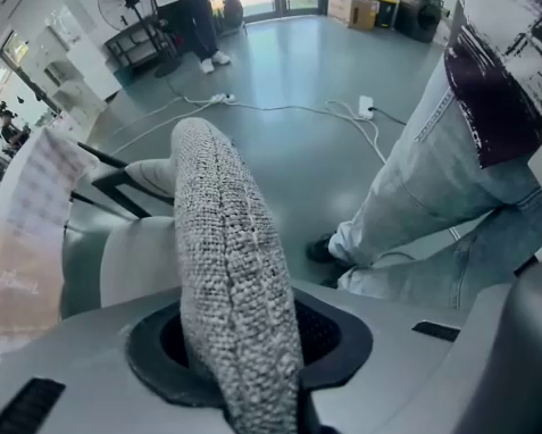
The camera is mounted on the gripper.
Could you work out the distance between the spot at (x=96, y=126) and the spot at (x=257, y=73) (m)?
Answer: about 2.255 m
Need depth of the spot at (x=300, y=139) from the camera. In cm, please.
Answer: about 100.3 cm
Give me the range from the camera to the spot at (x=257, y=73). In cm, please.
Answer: about 126.9 cm
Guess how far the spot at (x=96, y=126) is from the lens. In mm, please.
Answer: about 1402 mm
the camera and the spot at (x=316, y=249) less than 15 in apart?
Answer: nope
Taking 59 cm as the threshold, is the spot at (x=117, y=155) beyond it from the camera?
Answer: yep
